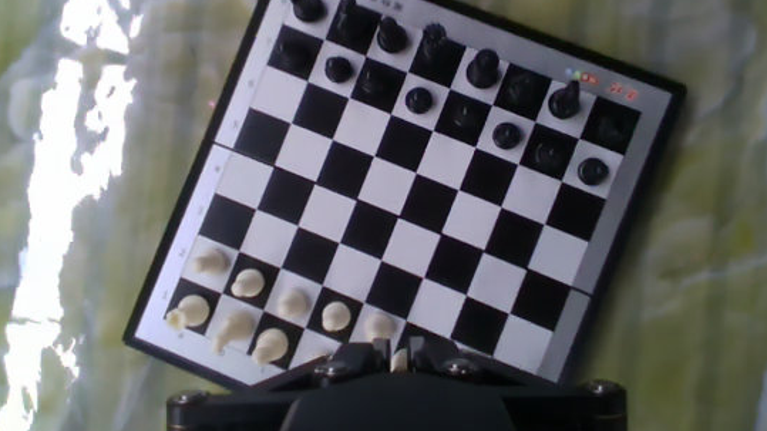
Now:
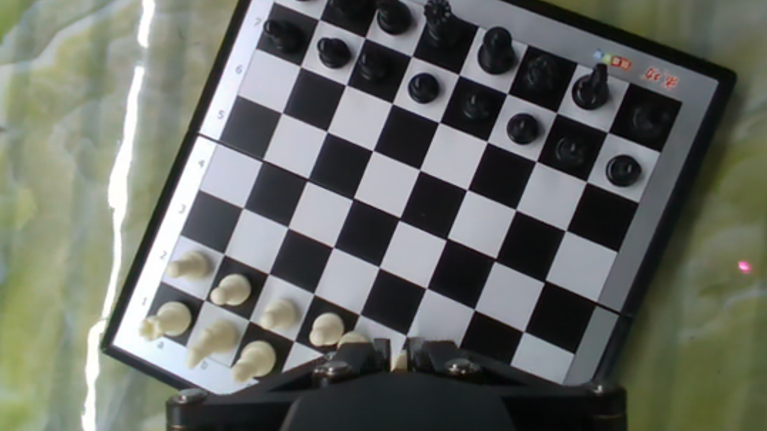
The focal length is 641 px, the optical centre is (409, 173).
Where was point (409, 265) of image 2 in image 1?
[407, 257]
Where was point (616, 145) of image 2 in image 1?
[586, 150]
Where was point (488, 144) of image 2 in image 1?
[476, 149]
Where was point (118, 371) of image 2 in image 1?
[137, 362]
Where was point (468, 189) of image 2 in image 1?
[459, 190]
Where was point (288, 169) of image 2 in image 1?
[297, 174]
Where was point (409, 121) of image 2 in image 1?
[406, 130]
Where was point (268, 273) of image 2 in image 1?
[280, 267]
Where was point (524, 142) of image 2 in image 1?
[507, 148]
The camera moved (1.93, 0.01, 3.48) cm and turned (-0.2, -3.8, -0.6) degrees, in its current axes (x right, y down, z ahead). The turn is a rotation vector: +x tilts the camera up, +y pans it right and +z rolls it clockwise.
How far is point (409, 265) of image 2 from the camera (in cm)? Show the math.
Match in image 1: (407, 257)
Lens distortion: small
Without the rotation = (407, 257) rotated by (0.2, 3.8, 0.6) degrees = (449, 255)
Shift in x = 449 - 409 = 40 px
Pixels from centre = 449 - 409 = 40 px
Depth = (focal length * move right - pixels from centre * move ahead) / shift = (641 * 1.93 - 40 * 3.48) / 40 = (1237.13 - 139.2) / 40 = 1097.93 / 40 = 27.4 cm
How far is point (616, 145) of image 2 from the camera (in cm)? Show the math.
Match in image 1: (586, 150)
Lens distortion: small
Without the rotation = (586, 150) rotated by (0.2, 3.8, 0.6) degrees = (633, 149)
Shift in x = 633 - 616 = 17 px
Pixels from centre = 633 - 409 = 224 px
Depth = (focal length * move right - pixels from centre * move ahead) / shift = (641 * 1.93 - 224 * 3.48) / 17 = (1237.13 - 779.52) / 17 = 457.61 / 17 = 26.9 cm
